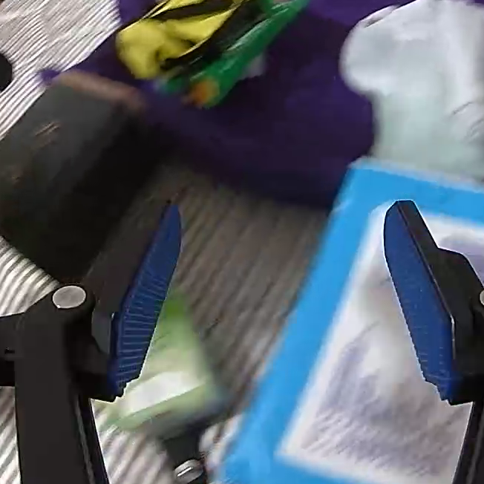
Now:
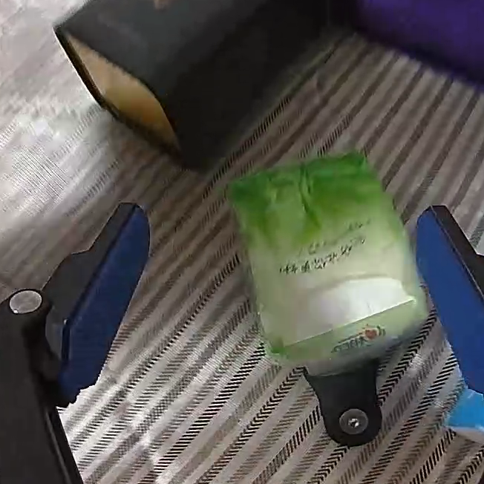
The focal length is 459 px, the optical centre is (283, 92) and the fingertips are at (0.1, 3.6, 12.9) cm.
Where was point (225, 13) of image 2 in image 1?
[58, 185]
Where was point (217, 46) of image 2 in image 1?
[53, 211]
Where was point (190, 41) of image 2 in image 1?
[33, 211]
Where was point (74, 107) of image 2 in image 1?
out of view
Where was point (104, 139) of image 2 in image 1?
[9, 272]
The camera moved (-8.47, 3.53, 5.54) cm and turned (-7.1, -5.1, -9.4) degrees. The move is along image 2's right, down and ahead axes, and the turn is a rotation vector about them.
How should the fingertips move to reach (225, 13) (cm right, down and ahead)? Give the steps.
In image 1: (58, 185)
Lens distortion: too large to triangulate
Estimated depth ≈ 18.5 cm
Right of the camera = (x - centre x) * depth / focal length = (225 - 283) * 18.5 / 459 = -2.3 cm
Down from the camera = (y - centre y) * depth / focal length = (13 - 92) * 18.5 / 459 = -3.2 cm
From the fingertips = (right, down, depth) - fingertips = (-2.3, -3.2, 18.5) - (0.1, 3.6, 12.9) = (-2.4, -6.8, 5.6) cm
Would closing now pinch that exact spot? no
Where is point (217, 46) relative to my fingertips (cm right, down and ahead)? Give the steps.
In image 1: (53, 211)
Lens distortion: too large to triangulate
Estimated depth ≈ 18.1 cm
Right of the camera = (x - centre x) * depth / focal length = (217 - 283) * 18.1 / 459 = -2.6 cm
Down from the camera = (y - centre y) * depth / focal length = (46 - 92) * 18.1 / 459 = -1.8 cm
From the fingertips = (right, down, depth) - fingertips = (-2.6, -1.8, 18.1) - (0.1, 3.6, 12.9) = (-2.7, -5.4, 5.2) cm
Would closing now pinch that exact spot? no
